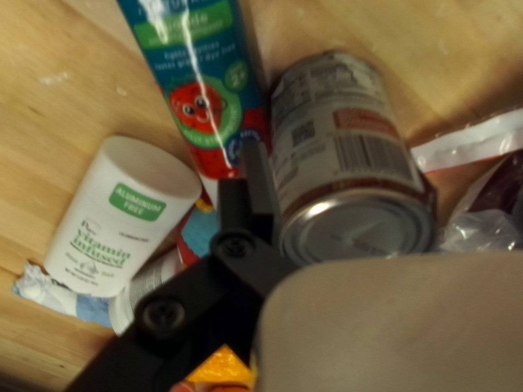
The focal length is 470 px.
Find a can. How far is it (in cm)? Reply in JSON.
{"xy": [349, 125], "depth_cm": 16.8}
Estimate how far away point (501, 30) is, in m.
0.19
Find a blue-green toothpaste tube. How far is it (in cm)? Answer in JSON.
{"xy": [183, 33], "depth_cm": 17.2}
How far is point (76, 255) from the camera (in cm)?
26.8
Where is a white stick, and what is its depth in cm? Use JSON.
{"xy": [122, 221], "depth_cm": 24.0}
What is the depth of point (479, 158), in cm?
21.3
